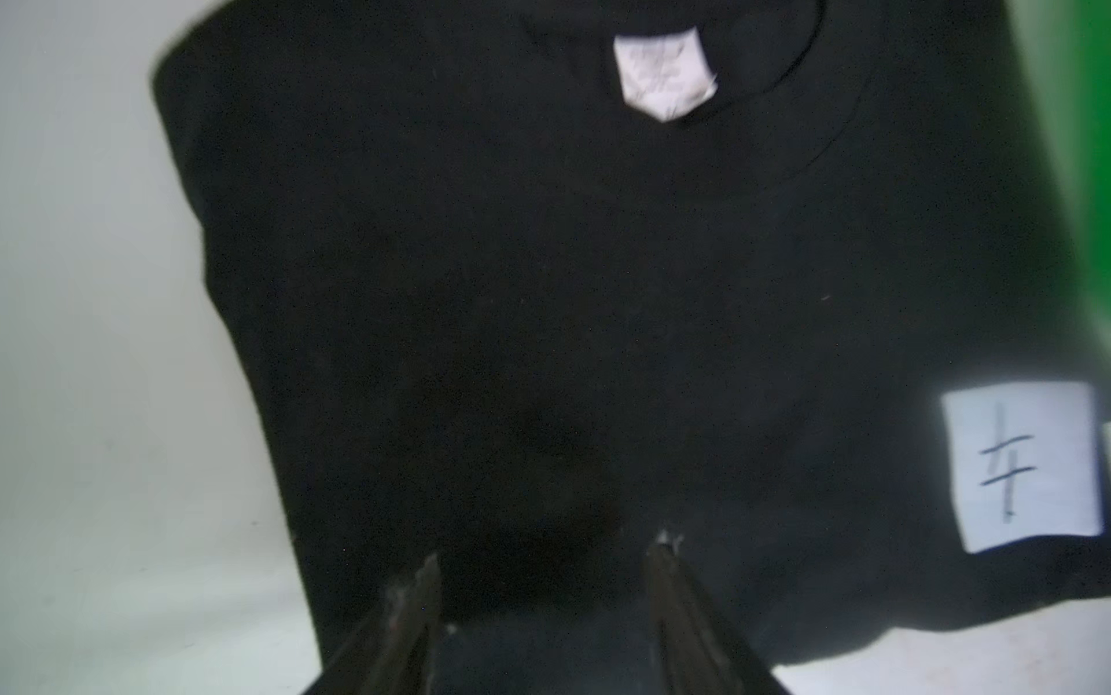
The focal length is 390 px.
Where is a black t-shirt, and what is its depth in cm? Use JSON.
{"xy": [584, 326], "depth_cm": 11.5}
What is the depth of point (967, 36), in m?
0.14
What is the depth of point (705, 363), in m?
0.12
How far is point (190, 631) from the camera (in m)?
0.11
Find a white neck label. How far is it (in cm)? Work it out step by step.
Position in the image: (669, 85)
Edges: (621, 83), (707, 66)
Size in pixels = sqrt((707 - 621)**2 + (83 - 66)**2) = 88 px
Physical size ~ 3.1 cm
Depth = focal length * physical size / size in pixels = 390 * 3.1 / 88 = 13.7 cm
